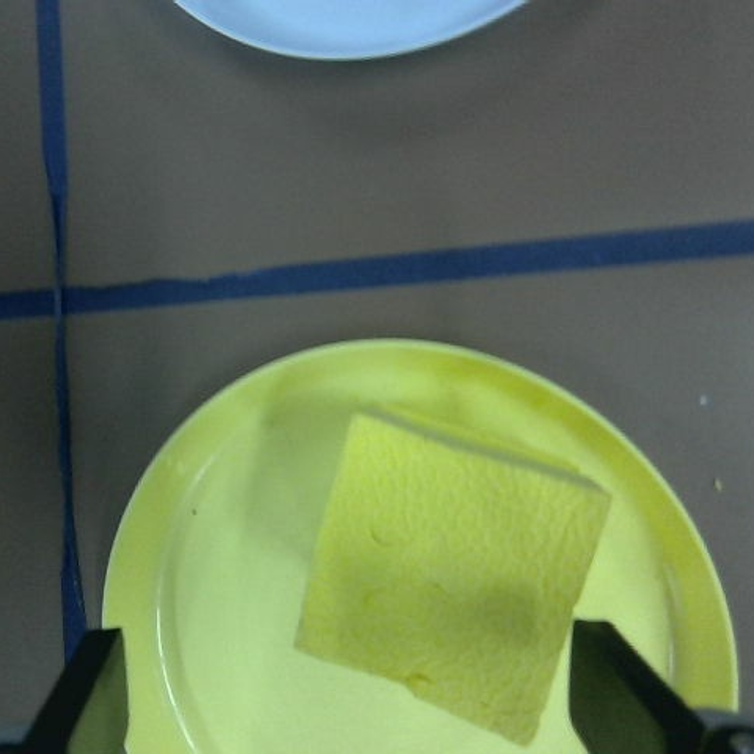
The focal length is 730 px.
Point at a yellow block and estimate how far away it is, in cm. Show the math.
Position in the image: (454, 570)
Edge pixels: (409, 689), (484, 454)
Span in the image = √((484 − 409)² + (689 − 454)²) = 247 px
Actual span ≈ 6.1 cm
Depth = focal length × actual span ÷ span in the image = 730 × 6.1 ÷ 247 = 18.0 cm
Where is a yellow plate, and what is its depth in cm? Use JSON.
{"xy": [190, 583], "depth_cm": 25.4}
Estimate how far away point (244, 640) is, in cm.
25.1
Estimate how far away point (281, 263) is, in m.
0.250
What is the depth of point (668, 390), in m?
0.220
